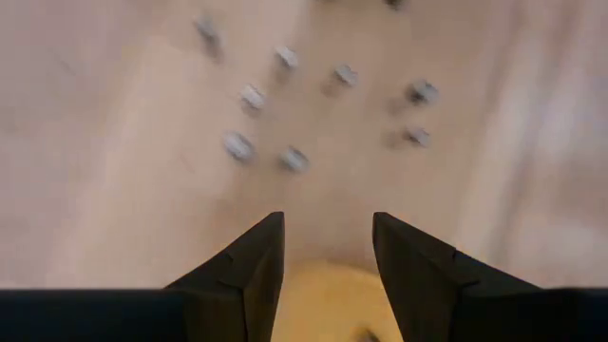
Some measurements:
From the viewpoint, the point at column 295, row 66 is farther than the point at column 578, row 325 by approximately 216 millimetres.
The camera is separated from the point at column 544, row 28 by 305 millimetres.
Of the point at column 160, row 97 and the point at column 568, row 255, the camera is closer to the point at column 160, row 97.
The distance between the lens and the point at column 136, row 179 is 226 millimetres.
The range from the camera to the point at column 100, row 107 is 222 millimetres.
